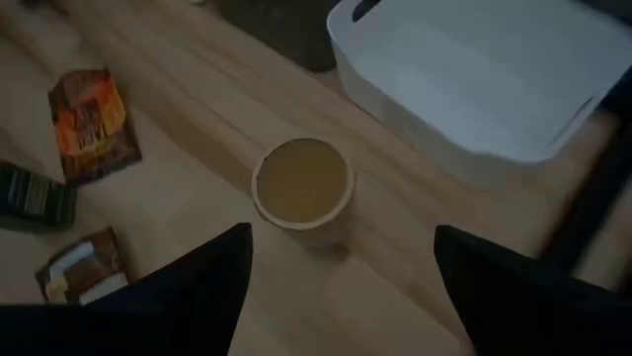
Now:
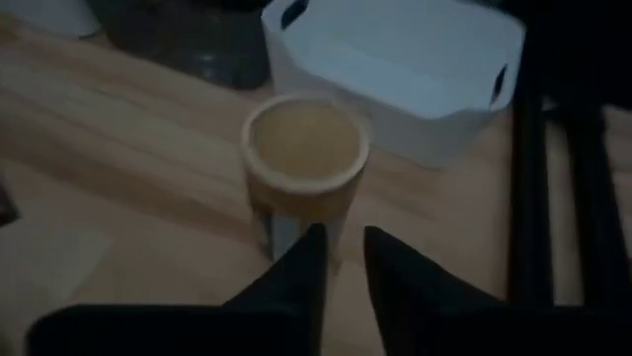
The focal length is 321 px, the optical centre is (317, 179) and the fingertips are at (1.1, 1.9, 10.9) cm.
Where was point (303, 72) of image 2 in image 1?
[360, 77]
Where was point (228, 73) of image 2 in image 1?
[302, 54]
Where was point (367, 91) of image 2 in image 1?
[414, 109]
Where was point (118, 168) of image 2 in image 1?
[204, 132]
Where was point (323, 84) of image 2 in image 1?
[376, 92]
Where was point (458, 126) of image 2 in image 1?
[496, 164]
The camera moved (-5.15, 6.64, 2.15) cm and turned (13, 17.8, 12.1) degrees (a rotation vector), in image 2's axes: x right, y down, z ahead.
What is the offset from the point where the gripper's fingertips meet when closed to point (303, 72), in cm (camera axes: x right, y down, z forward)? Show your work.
In image 1: (360, 77)
Lens distortion: small
Without the rotation = (360, 77) rotated by (-13, -17.8, -12.1) degrees = (246, 156)
Parallax in y = 156 - 72 = 84 px
Pixels from centre = 156 - 179 = -23 px
Depth = (focal length * move down - pixels from centre * move ahead) / parallax = (321 * 6.64 - (-23) * 2.15) / 84 = (2131.44 - (-49.45)) / 84 = 2180.89 / 84 = 26.0 cm
Right of the camera = (x - centre x) * depth / focal length = (303 - 317) * 26.0 / 321 = -1.1 cm
Down from the camera = (y - centre y) * depth / focal length = (72 - 179) * 26.0 / 321 = -8.7 cm
From the fingertips = (right, down, depth) - fingertips = (-1.1, -8.7, 26.0) - (1.1, 1.9, 10.9) = (-2.2, -10.6, 15.1) cm
Is that point where the fingertips would close? no
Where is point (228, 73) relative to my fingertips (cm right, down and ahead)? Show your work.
In image 1: (302, 54)
Lens distortion: small
Without the rotation = (302, 54) rotated by (-13, -17.8, -12.1) degrees = (182, 143)
Parallax in y = 143 - 73 = 70 px
Pixels from centre = 143 - 179 = -36 px
Depth = (focal length * move down - pixels from centre * move ahead) / parallax = (321 * 6.64 - (-36) * 2.15) / 70 = (2131.44 - (-77.4)) / 70 = 2208.84 / 70 = 31.6 cm
Right of the camera = (x - centre x) * depth / focal length = (228 - 317) * 31.6 / 321 = -8.8 cm
Down from the camera = (y - centre y) * depth / focal length = (73 - 179) * 31.6 / 321 = -10.4 cm
From the fingertips = (right, down, depth) - fingertips = (-8.8, -10.4, 31.6) - (1.1, 1.9, 10.9) = (-9.9, -12.3, 20.7) cm
Is that point where the fingertips would close? no
